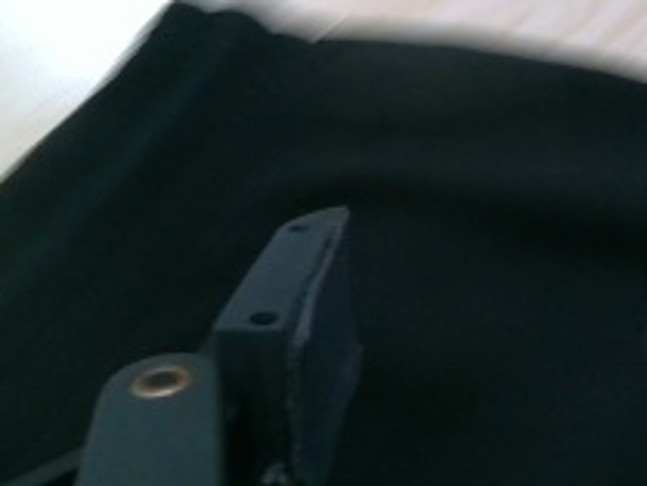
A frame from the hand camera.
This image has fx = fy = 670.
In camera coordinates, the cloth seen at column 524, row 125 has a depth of 0.258 m.
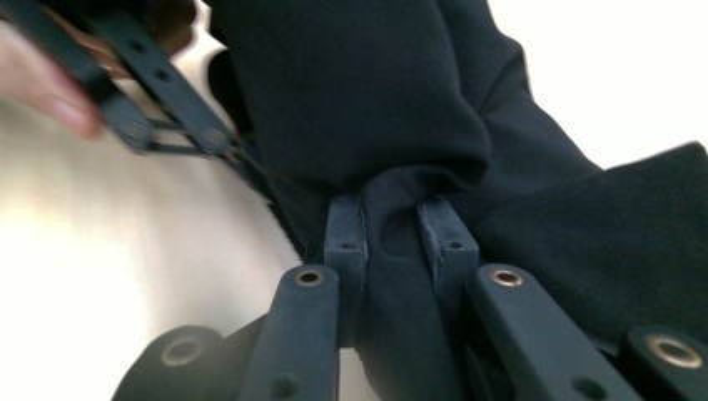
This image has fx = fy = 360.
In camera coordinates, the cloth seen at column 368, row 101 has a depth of 0.093 m.
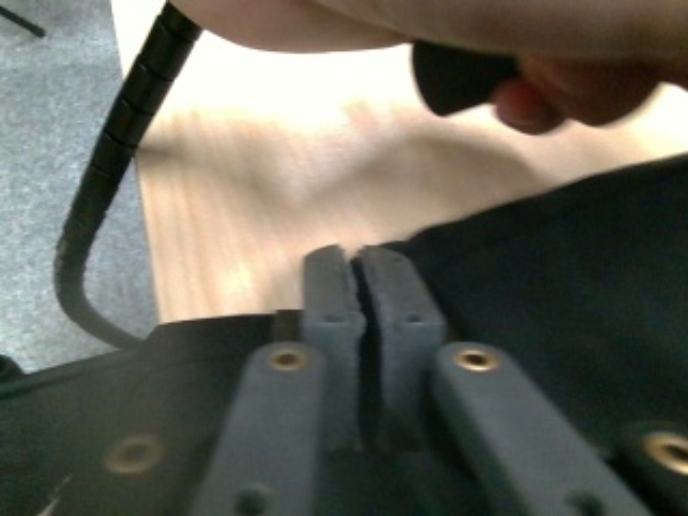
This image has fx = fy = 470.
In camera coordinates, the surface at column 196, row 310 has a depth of 0.118 m.
